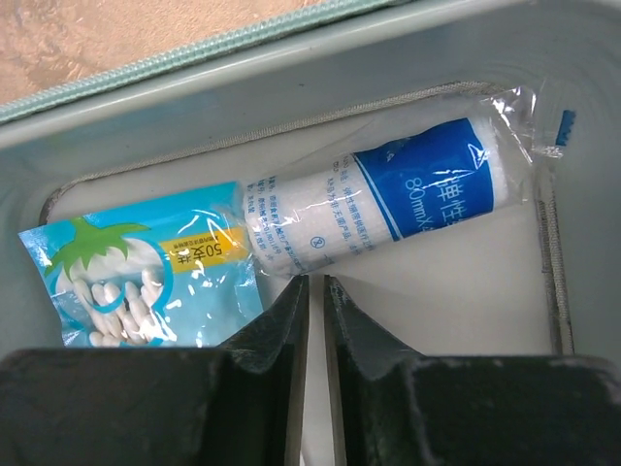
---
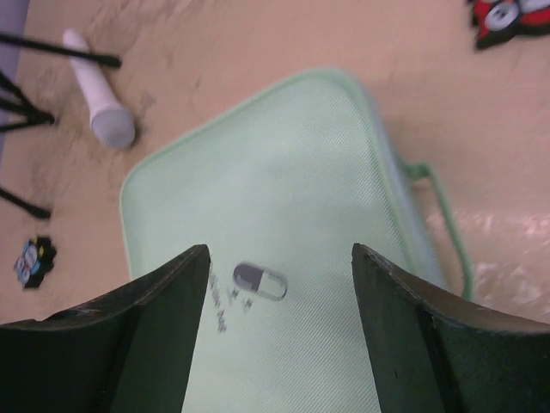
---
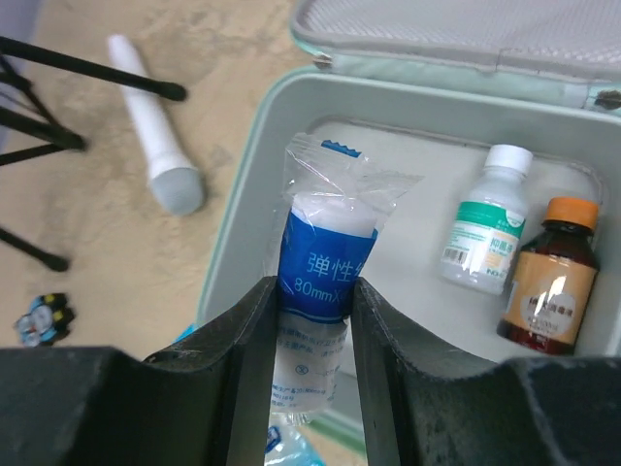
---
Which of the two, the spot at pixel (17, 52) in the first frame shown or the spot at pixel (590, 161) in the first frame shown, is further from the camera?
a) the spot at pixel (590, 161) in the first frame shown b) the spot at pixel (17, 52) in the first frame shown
b) the spot at pixel (17, 52) in the first frame shown

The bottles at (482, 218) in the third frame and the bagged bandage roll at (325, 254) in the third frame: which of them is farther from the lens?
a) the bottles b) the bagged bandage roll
a) the bottles

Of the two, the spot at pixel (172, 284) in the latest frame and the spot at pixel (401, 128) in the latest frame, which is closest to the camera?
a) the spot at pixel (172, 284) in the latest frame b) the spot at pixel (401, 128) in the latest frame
b) the spot at pixel (401, 128) in the latest frame

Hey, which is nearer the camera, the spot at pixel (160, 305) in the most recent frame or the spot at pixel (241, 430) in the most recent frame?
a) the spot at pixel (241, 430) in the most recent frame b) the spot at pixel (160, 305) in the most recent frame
a) the spot at pixel (241, 430) in the most recent frame

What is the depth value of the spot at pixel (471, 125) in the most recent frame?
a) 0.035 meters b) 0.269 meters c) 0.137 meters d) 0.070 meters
b) 0.269 meters

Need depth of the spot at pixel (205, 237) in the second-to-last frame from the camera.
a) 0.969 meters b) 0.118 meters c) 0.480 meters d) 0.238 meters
d) 0.238 meters

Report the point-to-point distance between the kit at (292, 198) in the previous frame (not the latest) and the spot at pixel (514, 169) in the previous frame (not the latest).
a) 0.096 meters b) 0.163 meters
b) 0.163 meters

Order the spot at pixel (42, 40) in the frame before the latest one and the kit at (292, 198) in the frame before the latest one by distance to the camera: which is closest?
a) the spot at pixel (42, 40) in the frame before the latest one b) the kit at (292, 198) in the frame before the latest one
b) the kit at (292, 198) in the frame before the latest one

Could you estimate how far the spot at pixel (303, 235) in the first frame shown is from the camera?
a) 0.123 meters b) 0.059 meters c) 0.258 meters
a) 0.123 meters

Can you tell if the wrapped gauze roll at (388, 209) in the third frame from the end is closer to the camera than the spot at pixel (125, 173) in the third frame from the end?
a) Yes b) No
a) Yes

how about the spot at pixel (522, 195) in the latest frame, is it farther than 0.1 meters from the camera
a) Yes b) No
a) Yes

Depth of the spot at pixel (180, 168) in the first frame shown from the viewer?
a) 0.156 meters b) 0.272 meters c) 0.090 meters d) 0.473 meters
a) 0.156 meters

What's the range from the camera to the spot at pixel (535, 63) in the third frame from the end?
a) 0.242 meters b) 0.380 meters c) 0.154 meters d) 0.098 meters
d) 0.098 meters

